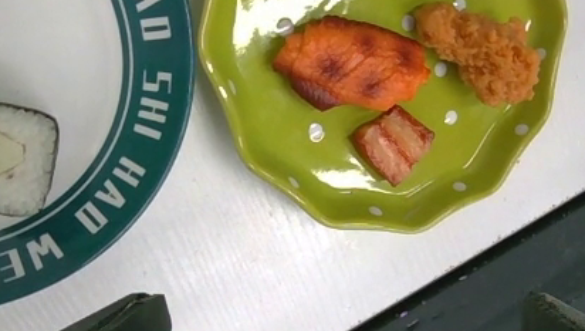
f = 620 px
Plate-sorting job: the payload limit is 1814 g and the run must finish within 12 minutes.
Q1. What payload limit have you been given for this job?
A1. 1814 g

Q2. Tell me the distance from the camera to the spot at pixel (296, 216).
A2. The estimated depth of the spot at pixel (296, 216) from the camera is 315 millimeters.

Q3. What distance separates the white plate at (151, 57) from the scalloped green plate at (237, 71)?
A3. distance from the white plate at (151, 57) to the scalloped green plate at (237, 71) is roughly 38 millimeters

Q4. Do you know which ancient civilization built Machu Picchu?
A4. Machu Picchu was built by the Inca.

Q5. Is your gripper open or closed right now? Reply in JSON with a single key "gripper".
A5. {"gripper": "open"}

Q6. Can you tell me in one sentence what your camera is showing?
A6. Two plates sit on a white surface, a green one with white dots holding three pieces of food and a white one with a teal lettered rim holding what looks like a piece of rice roll, with dark gripper tips at the bottom corners.

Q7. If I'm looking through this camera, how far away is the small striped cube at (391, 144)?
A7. In this image, the depth of the small striped cube at (391, 144) is roughly 307 millimeters.

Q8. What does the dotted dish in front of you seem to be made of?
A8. Glazed ceramic, by the look of it

